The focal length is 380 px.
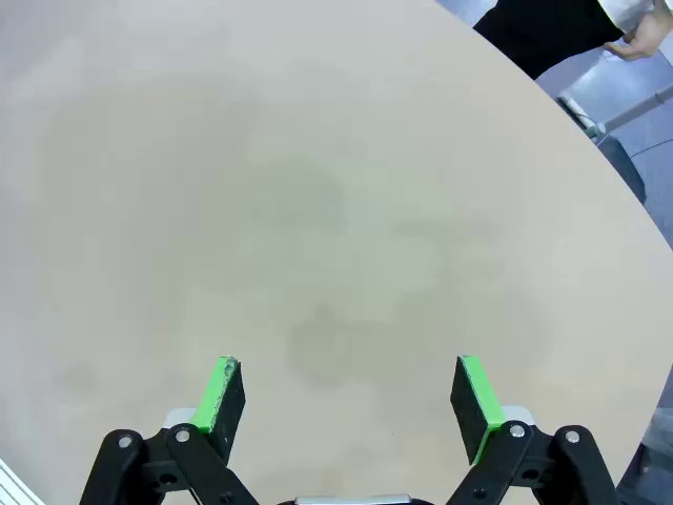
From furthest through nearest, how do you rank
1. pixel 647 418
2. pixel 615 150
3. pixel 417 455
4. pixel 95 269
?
1. pixel 615 150
2. pixel 647 418
3. pixel 417 455
4. pixel 95 269

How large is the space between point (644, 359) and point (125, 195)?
512mm

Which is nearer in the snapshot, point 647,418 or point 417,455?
point 417,455

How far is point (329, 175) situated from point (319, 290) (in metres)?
0.082

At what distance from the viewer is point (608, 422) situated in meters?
0.288

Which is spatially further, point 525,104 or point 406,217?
point 525,104

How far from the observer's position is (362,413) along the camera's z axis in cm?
25.1

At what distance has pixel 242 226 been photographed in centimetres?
25.2

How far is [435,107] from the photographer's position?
288 mm

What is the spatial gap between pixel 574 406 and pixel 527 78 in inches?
12.46

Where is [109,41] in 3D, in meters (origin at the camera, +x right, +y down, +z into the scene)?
(-0.200, -0.191, 0.249)

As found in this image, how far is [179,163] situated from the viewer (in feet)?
0.818

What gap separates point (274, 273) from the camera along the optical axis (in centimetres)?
25.2

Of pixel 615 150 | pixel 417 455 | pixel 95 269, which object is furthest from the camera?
pixel 615 150

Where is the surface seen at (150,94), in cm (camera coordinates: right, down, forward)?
(-14.6, -12.9, 25.1)

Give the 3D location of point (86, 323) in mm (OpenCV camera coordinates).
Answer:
(-179, 45, 226)

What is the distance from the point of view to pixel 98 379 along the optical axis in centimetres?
22.2

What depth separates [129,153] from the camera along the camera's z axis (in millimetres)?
244

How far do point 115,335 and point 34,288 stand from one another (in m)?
0.081

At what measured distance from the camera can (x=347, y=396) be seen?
0.251m

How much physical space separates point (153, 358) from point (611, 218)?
1.395 ft

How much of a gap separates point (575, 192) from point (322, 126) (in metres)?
0.241

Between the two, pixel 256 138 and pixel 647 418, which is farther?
pixel 647 418
